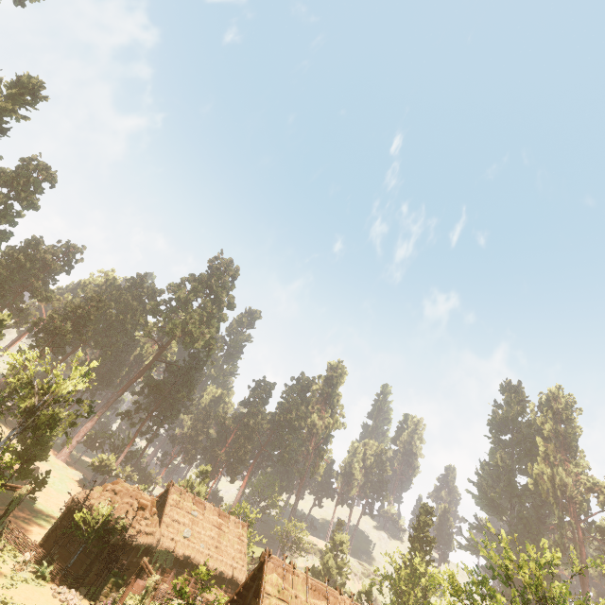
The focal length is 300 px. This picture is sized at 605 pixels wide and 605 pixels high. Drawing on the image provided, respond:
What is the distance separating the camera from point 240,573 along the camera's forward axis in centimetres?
3466

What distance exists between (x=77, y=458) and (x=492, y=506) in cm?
10053

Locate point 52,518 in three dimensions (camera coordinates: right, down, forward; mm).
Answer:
(-27793, 24010, 33625)

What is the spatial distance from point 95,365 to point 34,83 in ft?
124

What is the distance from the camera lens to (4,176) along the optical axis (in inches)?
1768

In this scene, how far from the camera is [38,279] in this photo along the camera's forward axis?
57469 millimetres

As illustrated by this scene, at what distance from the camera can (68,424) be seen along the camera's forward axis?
32938mm

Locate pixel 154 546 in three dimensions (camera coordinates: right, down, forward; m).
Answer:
(-14.08, 23.25, 28.78)

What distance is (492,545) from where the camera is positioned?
2502 centimetres

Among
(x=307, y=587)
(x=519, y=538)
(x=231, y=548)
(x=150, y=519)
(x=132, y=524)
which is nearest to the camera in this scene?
(x=307, y=587)

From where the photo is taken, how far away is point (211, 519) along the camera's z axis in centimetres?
3641

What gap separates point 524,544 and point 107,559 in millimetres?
82029

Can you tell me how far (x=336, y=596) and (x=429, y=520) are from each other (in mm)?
40330

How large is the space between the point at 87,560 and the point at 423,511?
51.7m

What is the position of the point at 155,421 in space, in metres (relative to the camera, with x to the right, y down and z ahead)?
(-31.77, 25.64, 65.38)

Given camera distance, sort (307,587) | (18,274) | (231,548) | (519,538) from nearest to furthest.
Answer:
(307,587)
(231,548)
(18,274)
(519,538)

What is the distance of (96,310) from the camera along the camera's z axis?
59938 millimetres

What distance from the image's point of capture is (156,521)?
98.1ft

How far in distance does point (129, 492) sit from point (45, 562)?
723 cm

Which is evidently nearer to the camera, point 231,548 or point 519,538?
point 231,548

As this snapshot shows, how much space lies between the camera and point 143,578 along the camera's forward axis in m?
28.7

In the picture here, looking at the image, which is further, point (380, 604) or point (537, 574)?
point (380, 604)

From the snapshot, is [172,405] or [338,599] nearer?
[338,599]
